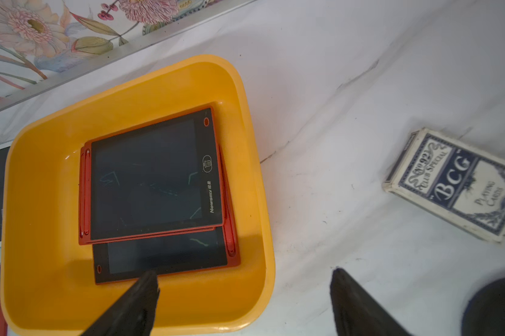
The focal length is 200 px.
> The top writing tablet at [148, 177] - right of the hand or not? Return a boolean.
False
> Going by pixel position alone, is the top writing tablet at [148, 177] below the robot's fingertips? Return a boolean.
False.
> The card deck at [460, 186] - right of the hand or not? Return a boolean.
True
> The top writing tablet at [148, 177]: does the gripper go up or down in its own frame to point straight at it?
It's down.
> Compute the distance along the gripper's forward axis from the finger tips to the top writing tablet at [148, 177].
I'd say 17.5 cm.
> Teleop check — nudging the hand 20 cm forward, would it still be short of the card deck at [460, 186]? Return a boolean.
False
